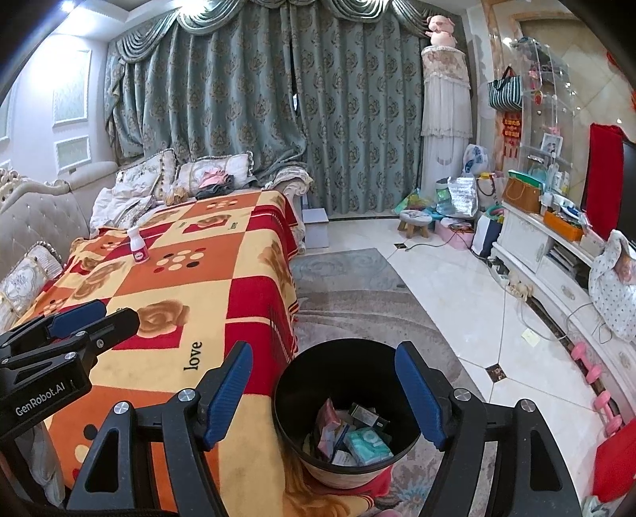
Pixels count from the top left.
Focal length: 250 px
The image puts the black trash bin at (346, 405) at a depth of 0.4 m.
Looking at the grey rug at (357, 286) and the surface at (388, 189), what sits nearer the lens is the grey rug at (357, 286).
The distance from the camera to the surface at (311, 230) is 1.6 m.
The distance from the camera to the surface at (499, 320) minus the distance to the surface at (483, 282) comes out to -0.3 m.
